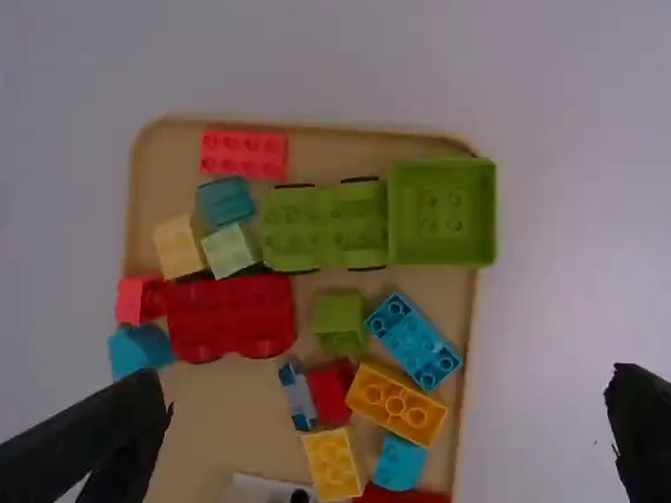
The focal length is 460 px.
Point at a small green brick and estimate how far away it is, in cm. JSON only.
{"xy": [339, 323], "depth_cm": 30.3}
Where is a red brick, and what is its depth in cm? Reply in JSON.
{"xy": [245, 155], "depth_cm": 32.9}
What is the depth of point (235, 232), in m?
0.323
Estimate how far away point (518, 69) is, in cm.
30.9
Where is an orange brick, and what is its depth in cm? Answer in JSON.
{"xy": [397, 402], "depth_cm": 30.4}
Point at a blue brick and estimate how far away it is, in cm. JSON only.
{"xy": [413, 341], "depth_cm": 30.3}
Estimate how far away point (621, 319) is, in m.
0.301
